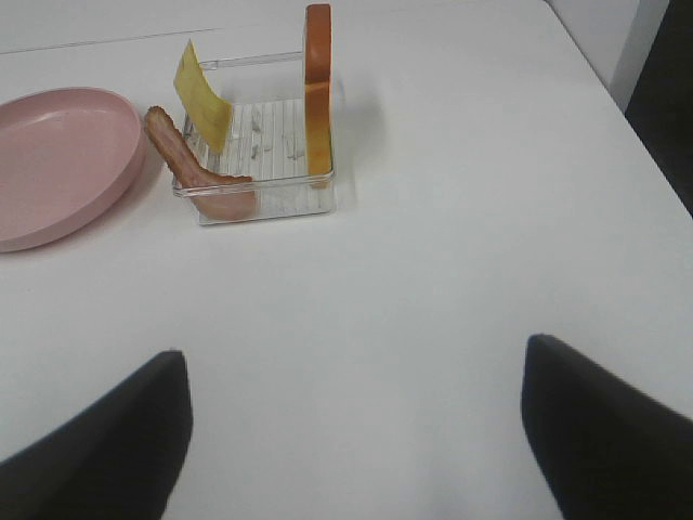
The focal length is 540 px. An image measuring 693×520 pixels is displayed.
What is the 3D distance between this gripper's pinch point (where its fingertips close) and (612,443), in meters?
0.048

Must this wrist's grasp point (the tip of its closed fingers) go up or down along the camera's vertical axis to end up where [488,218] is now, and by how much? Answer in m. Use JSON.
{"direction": "up", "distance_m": 0.058}

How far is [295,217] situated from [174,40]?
0.342 meters

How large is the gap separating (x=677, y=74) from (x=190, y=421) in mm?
1974

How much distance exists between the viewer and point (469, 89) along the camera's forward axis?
0.568m

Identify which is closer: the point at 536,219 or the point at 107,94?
the point at 536,219

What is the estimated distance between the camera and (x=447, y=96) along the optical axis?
0.563m

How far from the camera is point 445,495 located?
31.4 centimetres

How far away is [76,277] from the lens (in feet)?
1.454

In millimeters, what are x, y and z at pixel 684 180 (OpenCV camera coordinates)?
(874, -157, 1413)

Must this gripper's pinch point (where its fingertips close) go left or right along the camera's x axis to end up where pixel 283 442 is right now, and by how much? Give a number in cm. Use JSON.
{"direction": "left", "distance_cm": 4.5}

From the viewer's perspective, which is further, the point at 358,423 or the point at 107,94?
the point at 107,94

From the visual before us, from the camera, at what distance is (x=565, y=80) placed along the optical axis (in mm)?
566

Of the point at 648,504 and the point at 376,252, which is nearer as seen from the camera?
the point at 648,504

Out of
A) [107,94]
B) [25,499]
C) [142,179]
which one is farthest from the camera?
[107,94]

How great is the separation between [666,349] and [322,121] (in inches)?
11.58

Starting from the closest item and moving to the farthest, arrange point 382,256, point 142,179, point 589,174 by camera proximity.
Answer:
point 382,256 → point 589,174 → point 142,179

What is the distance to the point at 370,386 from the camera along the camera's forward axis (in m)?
0.361

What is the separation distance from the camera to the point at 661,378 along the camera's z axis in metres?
0.352

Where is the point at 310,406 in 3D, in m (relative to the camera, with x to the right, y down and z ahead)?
(-0.024, 0.108, 0.355)

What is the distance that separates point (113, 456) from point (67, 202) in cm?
47.0

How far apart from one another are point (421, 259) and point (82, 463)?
1.203ft

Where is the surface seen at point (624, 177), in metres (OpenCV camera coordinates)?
(0.239, -0.055, 0.471)

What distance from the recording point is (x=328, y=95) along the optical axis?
1.377ft

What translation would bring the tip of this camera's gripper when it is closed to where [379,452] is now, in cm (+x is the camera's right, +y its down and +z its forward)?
(1.5, 9.0, 21.7)

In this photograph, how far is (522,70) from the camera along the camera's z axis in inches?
22.94

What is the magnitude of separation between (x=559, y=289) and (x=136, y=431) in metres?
0.365
